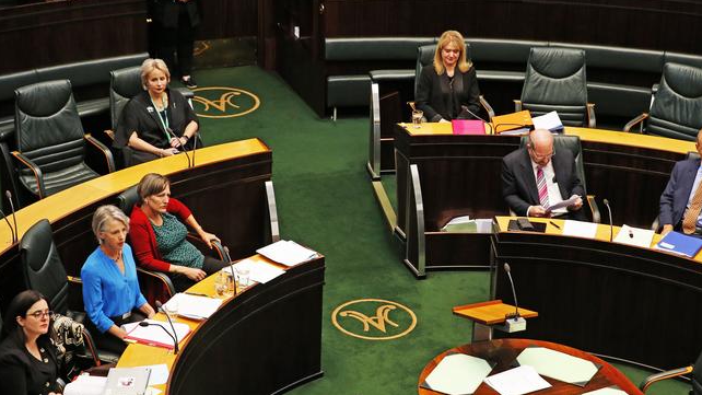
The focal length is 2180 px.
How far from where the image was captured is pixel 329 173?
61.5 ft

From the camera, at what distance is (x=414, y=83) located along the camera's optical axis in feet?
61.0

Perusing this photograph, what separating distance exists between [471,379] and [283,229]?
234 inches

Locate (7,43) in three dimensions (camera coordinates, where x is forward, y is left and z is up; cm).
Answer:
(1753, 277, 124)

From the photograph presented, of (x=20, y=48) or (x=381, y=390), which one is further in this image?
(x=20, y=48)

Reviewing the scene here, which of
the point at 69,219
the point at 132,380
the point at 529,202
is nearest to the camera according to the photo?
the point at 132,380

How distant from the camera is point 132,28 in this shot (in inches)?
742

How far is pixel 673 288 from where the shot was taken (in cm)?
1305

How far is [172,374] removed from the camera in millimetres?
10274

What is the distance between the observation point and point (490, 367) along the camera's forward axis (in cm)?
1126

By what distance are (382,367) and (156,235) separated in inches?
63.8

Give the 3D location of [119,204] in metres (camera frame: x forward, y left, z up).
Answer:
(12.97, 1.38, -0.04)

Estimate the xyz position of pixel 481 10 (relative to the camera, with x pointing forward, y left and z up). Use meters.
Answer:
(20.31, -1.22, 1.74)

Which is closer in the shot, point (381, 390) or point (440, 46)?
point (381, 390)

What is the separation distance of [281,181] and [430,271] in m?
2.92

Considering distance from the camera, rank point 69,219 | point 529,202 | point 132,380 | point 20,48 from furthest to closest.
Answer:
point 20,48, point 529,202, point 69,219, point 132,380

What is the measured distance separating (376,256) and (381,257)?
45mm

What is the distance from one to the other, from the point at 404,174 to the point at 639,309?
10.4 ft

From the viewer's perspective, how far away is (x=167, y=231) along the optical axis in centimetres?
1325

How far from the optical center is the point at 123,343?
1182cm

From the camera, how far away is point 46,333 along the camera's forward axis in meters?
10.8

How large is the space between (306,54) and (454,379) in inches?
411

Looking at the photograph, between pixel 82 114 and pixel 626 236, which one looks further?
pixel 82 114
